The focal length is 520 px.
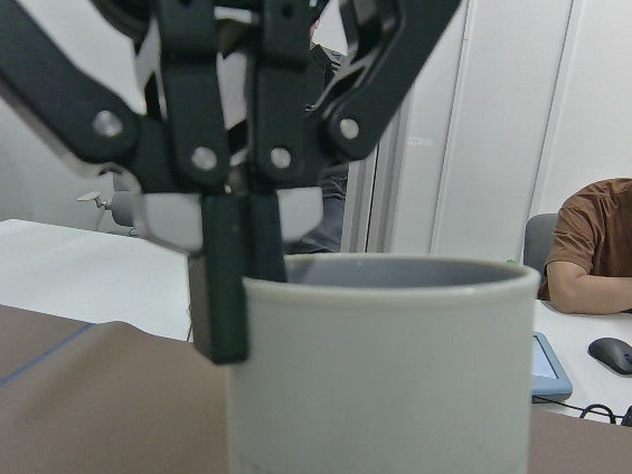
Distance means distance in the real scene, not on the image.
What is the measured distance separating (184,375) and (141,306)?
1.534ft

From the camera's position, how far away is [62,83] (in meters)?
0.105

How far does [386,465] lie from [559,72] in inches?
98.23

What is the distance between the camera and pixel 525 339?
4.72 inches

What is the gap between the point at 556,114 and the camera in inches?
90.11

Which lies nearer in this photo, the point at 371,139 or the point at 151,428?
the point at 371,139

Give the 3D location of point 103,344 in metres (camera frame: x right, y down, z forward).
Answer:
(-0.290, 0.148, 0.706)

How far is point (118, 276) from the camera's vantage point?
1226mm

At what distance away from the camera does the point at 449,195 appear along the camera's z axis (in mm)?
2475

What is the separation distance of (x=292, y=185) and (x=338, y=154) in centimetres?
1.5

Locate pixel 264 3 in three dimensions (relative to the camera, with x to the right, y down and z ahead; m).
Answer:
(-0.012, -0.055, 0.123)

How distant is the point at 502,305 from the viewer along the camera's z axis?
112 millimetres

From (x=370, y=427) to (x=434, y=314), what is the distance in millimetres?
26

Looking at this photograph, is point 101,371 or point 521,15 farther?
point 521,15

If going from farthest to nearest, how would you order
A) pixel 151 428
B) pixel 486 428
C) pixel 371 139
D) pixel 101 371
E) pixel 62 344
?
1. pixel 62 344
2. pixel 101 371
3. pixel 151 428
4. pixel 371 139
5. pixel 486 428

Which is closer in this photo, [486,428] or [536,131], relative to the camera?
[486,428]

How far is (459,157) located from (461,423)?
2436 millimetres

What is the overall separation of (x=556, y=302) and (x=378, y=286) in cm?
119.0

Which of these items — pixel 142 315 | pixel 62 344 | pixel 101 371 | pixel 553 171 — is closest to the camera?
pixel 101 371

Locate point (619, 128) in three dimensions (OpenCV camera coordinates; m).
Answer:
(1.325, -0.477, 2.259)

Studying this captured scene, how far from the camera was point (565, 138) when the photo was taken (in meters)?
2.312

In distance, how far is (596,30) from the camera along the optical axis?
2.180 metres

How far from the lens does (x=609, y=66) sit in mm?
2207
